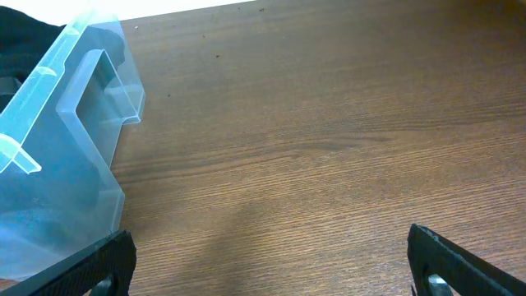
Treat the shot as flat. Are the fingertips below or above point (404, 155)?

below

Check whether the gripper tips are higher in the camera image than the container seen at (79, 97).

no

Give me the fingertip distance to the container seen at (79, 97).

7.2 inches

